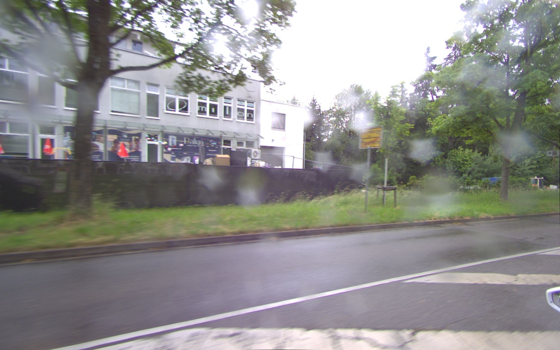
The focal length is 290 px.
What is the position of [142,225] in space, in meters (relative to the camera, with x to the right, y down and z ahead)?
(-3.11, 1.02, 6.38)

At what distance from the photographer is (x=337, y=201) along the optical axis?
36.6 ft

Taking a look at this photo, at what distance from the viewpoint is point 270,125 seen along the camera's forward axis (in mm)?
30496

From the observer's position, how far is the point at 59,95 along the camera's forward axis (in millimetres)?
18205

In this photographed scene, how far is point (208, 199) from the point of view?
42.4 feet

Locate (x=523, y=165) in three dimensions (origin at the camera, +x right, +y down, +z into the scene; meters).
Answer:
(37.67, -1.70, 44.82)

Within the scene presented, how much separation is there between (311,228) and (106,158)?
8.34 metres

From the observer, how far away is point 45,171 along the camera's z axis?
9.95 m

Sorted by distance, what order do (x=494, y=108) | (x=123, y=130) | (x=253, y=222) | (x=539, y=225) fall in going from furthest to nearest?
(x=123, y=130) > (x=494, y=108) > (x=539, y=225) > (x=253, y=222)

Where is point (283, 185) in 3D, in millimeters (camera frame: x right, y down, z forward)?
(50, 445, 14928)

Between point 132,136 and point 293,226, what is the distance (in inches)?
700

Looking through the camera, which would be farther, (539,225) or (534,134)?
(534,134)

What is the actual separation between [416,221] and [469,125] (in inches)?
367

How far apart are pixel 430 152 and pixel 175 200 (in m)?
53.3

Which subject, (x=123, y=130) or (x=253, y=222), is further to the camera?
(x=123, y=130)

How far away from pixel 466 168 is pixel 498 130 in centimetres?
3886

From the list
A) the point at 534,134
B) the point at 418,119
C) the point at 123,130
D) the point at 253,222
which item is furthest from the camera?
the point at 418,119

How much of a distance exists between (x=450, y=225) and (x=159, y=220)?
8666 millimetres

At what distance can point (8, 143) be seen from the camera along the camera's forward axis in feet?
55.9

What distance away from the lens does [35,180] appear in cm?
981

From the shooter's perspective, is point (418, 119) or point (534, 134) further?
point (418, 119)

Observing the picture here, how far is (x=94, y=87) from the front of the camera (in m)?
6.64

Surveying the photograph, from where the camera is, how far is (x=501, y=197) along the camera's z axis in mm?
16661
